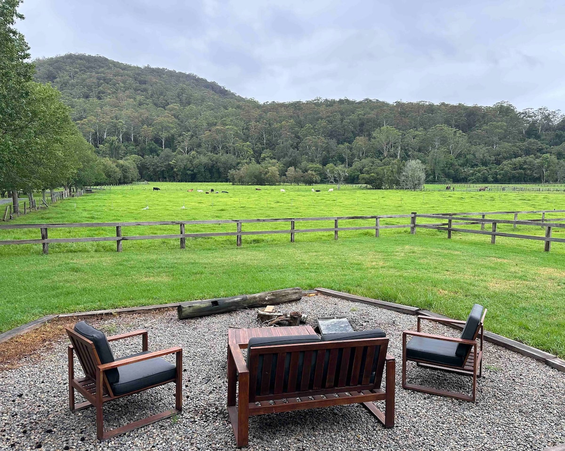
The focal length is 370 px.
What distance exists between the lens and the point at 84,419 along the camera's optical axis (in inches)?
145

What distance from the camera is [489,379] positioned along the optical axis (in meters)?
4.58

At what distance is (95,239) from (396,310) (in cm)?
1017

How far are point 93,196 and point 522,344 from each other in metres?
50.4

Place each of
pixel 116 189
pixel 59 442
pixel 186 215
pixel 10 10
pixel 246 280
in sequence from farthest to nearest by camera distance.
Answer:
pixel 116 189, pixel 186 215, pixel 10 10, pixel 246 280, pixel 59 442

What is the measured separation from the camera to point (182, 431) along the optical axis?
348cm

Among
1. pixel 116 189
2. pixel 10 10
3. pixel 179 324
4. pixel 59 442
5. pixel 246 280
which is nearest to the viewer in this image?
pixel 59 442

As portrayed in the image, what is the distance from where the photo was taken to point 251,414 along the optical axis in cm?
331

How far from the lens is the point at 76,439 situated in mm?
3346

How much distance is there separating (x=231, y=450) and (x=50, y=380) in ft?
8.66

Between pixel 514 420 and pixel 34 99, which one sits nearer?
pixel 514 420

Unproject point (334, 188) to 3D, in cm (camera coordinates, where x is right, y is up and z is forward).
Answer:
(1057, 744, 7500)

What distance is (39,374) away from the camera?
15.1 feet

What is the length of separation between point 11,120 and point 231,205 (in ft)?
61.4

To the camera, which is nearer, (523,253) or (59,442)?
(59,442)

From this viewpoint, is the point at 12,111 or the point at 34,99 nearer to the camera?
the point at 12,111

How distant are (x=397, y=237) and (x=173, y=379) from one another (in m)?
14.6

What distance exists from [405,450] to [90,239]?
12.1 meters

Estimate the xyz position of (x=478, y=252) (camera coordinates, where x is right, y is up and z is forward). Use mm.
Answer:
(6939, -958, 13180)

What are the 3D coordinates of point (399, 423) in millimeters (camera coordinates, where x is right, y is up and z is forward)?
(1148, -1954, 3668)

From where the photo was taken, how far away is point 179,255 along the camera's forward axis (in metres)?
12.5

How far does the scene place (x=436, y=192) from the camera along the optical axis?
184 ft

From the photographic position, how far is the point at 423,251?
13.4 m
